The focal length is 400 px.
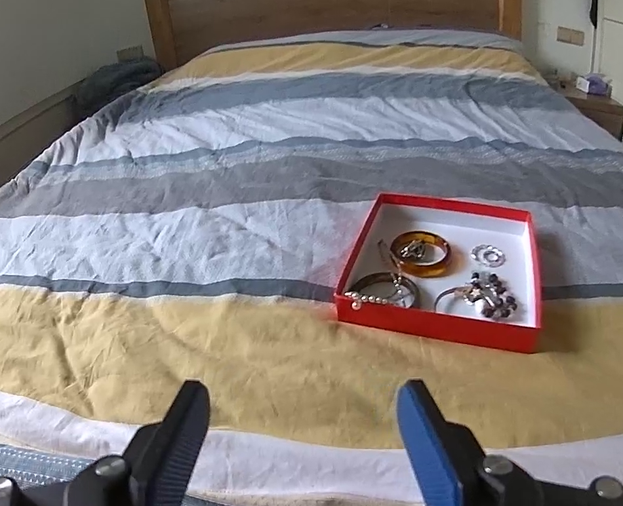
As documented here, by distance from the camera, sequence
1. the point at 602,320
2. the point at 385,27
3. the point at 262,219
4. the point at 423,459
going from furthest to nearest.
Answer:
1. the point at 385,27
2. the point at 262,219
3. the point at 602,320
4. the point at 423,459

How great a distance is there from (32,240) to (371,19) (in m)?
1.695

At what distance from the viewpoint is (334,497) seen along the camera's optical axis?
0.244 meters

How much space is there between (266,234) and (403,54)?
121.1 centimetres

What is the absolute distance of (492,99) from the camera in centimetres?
103.4

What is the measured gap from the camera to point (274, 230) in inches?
21.19

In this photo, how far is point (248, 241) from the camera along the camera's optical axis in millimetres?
521

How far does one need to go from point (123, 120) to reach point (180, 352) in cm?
111.6

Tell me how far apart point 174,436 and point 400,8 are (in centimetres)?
198.7

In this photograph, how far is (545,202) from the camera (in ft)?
1.782

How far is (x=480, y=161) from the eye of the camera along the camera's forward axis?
666 mm

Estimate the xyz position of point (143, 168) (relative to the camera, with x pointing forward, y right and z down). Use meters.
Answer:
(0.798, -0.358, -0.186)

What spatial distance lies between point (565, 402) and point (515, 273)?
7.01 inches

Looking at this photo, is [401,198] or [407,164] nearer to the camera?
[401,198]

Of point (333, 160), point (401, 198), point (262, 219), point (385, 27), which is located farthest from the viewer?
point (385, 27)

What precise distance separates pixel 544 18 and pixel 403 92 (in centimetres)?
127.8

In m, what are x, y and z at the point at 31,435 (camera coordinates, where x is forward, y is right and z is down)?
(0.297, -0.279, 0.176)

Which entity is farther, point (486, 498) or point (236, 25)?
point (236, 25)

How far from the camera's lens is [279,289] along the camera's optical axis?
1.437ft

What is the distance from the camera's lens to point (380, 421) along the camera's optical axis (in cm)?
30.6

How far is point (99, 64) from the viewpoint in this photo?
1.909m

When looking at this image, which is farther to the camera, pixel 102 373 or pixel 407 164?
pixel 407 164

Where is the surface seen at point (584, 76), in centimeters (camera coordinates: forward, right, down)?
(157.9, 140.0, -93.8)
